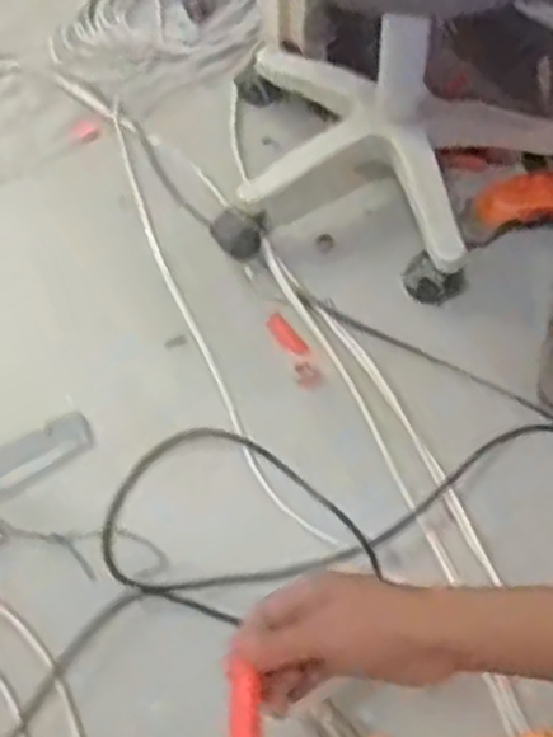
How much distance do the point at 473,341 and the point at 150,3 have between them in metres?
0.763

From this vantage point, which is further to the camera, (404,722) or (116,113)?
(116,113)

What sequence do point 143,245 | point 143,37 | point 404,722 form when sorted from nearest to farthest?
point 404,722 < point 143,245 < point 143,37

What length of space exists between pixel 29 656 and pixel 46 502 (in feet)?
0.515

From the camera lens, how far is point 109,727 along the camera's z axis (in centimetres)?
83.6

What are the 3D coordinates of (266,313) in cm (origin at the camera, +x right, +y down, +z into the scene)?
(-1.2, -6.3, 108.1)

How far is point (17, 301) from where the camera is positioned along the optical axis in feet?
3.687

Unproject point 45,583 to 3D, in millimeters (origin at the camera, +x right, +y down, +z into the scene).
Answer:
(-223, 208, 908)

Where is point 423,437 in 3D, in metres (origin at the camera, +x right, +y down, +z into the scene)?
(0.152, 0.072, 0.974)

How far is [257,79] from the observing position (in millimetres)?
1268

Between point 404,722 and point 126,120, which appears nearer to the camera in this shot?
point 404,722

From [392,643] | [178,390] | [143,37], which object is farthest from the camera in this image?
[143,37]

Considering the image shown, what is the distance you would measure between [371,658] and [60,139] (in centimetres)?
96.5

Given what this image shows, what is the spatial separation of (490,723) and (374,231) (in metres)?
0.586

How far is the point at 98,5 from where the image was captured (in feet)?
4.799

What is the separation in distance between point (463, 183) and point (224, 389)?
16.96 inches

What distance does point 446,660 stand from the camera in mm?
552

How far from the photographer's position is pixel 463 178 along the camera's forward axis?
3.953ft

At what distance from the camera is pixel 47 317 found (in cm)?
110.2

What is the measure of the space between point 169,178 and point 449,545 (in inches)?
23.72

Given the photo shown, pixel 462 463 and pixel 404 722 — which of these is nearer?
pixel 404 722

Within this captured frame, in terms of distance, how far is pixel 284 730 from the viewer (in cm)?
80.8

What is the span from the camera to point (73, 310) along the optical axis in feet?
3.628
